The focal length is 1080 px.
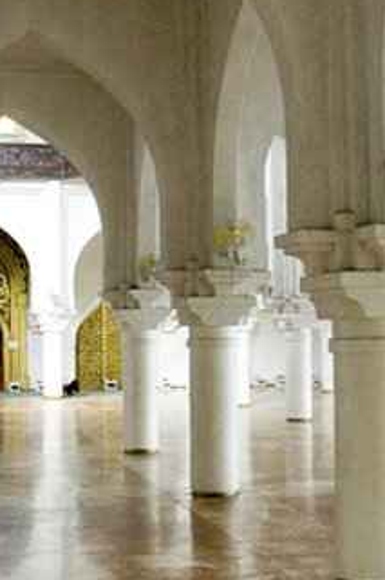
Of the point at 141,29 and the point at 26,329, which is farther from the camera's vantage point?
the point at 26,329

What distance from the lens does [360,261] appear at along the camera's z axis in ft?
22.4

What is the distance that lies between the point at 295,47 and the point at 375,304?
1.80 metres

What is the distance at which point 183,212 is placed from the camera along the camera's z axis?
36.0 ft

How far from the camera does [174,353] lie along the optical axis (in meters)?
30.1

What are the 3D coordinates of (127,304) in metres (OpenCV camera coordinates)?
(-0.89, 0.19, 14.77)

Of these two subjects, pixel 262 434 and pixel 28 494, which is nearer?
pixel 28 494

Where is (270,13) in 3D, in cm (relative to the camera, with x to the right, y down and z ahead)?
(52, -185, 718)

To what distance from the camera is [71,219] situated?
27.1 m

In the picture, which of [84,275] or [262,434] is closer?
[262,434]

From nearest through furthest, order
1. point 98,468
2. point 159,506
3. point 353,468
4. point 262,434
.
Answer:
1. point 353,468
2. point 159,506
3. point 98,468
4. point 262,434

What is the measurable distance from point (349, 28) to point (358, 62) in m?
0.23

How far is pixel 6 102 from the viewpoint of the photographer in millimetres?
14398

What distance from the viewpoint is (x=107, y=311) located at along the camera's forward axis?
2983cm

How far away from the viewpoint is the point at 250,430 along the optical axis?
1780 centimetres

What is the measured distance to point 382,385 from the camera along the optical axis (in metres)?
6.86

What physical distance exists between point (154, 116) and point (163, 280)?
1690 mm

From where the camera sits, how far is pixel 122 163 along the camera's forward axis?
14.8 meters

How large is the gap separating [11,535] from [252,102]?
7.06 meters

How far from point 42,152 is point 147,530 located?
63.3 feet

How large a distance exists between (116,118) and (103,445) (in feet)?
15.2

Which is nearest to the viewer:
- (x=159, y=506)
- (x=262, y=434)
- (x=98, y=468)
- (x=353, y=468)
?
(x=353, y=468)

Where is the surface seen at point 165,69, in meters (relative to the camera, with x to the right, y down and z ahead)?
(-0.28, -2.27, 11.06)
